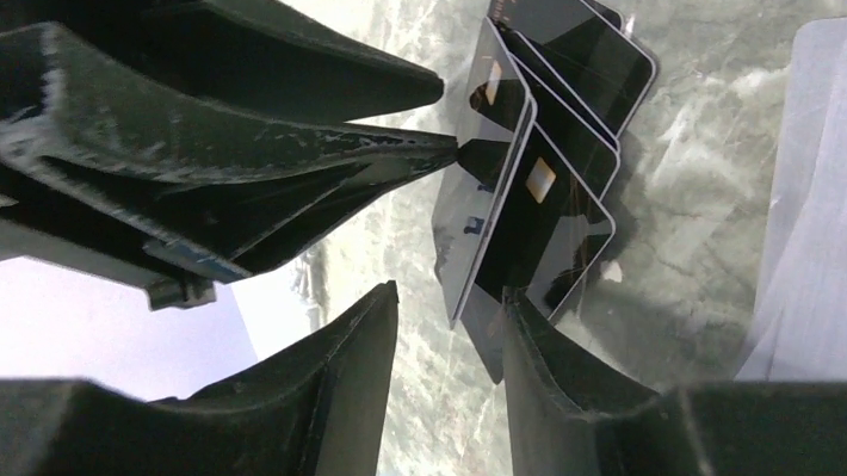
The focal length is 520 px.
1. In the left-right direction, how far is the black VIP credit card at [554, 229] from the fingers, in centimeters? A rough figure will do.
Right 3 centimeters.
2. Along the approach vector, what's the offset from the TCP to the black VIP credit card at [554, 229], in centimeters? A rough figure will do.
Approx. 1 centimeter.
